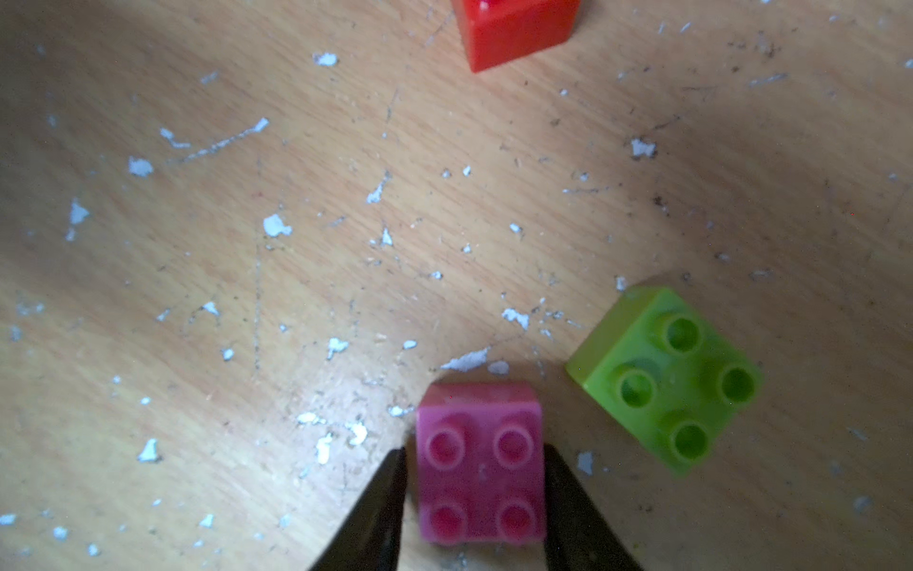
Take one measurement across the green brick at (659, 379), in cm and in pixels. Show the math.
True span ~ 3.1 cm
Endpoints: (620, 423), (709, 325)
Span in pixels = sqrt((709 - 620)**2 + (423 - 325)**2) = 132 px
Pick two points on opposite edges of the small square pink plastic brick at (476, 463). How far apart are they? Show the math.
True span ~ 3.1 cm
Endpoints: (417, 465), (543, 462)
Span in pixels = sqrt((543 - 417)**2 + (465 - 462)**2) = 126 px
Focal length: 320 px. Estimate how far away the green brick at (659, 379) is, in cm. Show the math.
Distance = focal length * true span / span in pixels = 320 * 3.1 / 132 = 7.5 cm
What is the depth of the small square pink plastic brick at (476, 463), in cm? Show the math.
Distance = focal length * true span / span in pixels = 320 * 3.1 / 126 = 7.9 cm
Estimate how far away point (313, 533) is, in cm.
10.1
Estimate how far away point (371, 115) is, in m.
0.103
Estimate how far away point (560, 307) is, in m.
0.099
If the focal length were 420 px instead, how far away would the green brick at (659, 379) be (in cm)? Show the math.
Distance = focal length * true span / span in pixels = 420 * 3.1 / 132 = 9.9 cm
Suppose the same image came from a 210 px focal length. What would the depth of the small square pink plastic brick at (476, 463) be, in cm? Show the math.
Distance = focal length * true span / span in pixels = 210 * 3.1 / 126 = 5.2 cm
